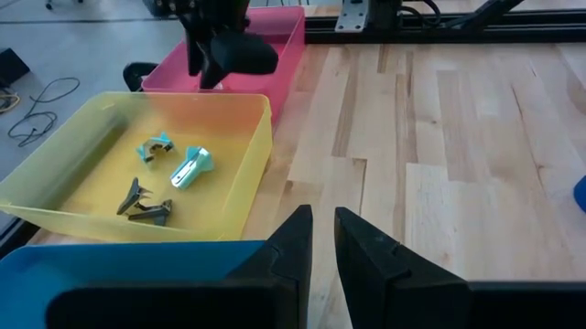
Could you estimate how far the point at (x=49, y=37) is from the camera? Round it. 340 cm.
Need the camera-distance difference: the point at (x=384, y=103) minus the point at (x=329, y=250). Round it. 12 cm.
Please determine how far apart the point at (x=49, y=37) and the point at (x=474, y=207) are. Round it. 461 cm.
Tell me how far into the scene the point at (x=459, y=217) sits, measured from the camera. Round it. 27 cm.
Say which is more distant from the camera: the point at (x=126, y=102) or the point at (x=474, y=207). The point at (x=126, y=102).
Tell me how far it is between the point at (x=126, y=102) and the point at (x=384, y=103). Round it. 35 cm.
Say the depth of the point at (x=455, y=117). Round it. 35 cm.
